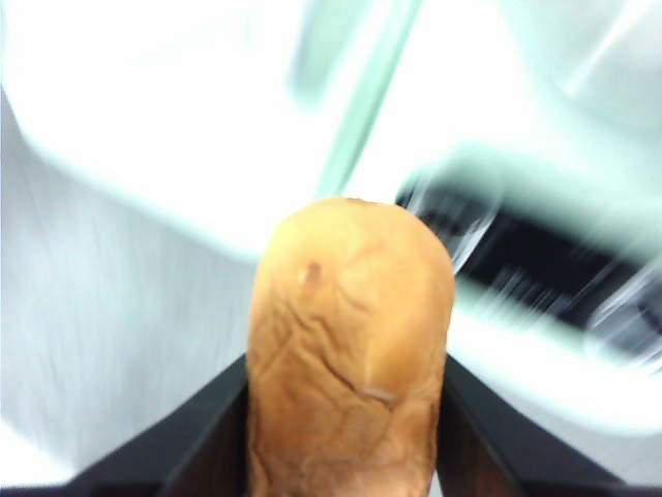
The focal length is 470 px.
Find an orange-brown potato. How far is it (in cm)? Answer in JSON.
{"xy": [355, 290], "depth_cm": 9.3}
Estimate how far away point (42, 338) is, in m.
0.33
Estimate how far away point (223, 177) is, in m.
0.20
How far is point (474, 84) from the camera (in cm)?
19.7
